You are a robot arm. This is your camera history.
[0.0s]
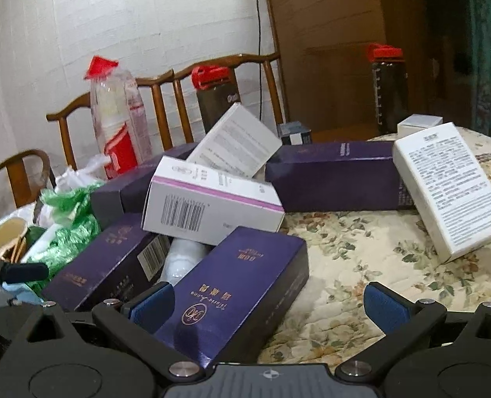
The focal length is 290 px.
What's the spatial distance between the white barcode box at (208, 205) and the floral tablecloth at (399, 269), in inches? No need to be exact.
about 6 inches
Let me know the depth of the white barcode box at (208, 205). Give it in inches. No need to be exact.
about 9 inches
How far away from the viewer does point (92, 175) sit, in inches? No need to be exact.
about 17 inches
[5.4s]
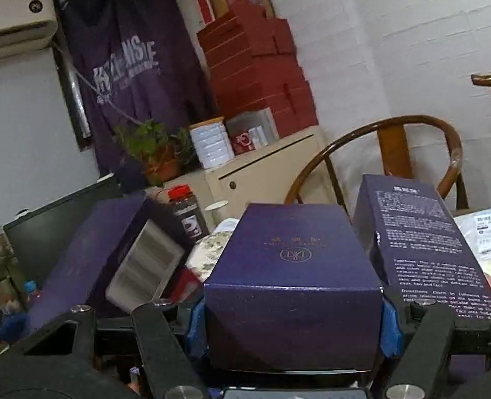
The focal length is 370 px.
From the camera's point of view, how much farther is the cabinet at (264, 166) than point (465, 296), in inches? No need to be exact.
about 47 inches
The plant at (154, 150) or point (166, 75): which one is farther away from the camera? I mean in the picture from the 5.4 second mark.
point (166, 75)
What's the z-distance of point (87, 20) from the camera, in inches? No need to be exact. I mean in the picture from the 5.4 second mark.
about 58 inches
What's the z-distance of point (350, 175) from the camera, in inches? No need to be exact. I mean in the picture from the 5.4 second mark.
about 62 inches
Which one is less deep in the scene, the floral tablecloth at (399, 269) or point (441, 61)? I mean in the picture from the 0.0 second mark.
the floral tablecloth at (399, 269)
